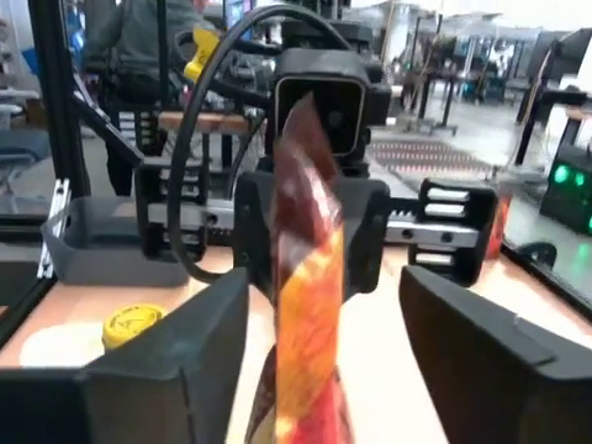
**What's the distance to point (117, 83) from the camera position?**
I'd estimate 2.086 m.

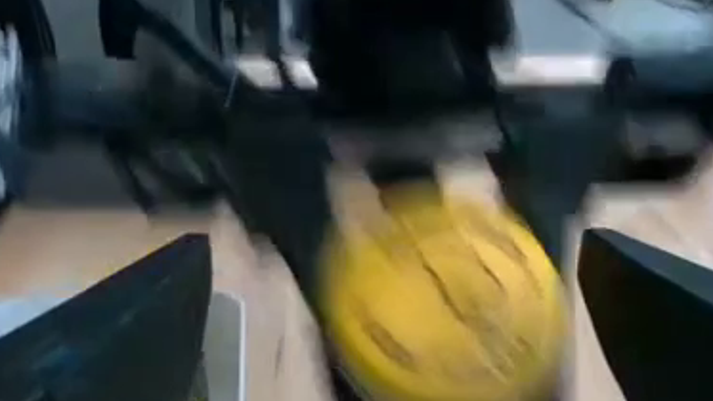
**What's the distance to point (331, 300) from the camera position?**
I'd estimate 0.138 m.

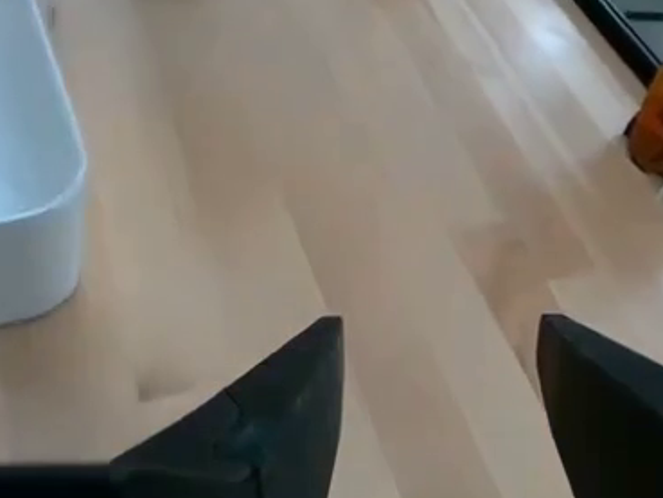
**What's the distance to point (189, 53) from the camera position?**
I'd estimate 0.390 m.

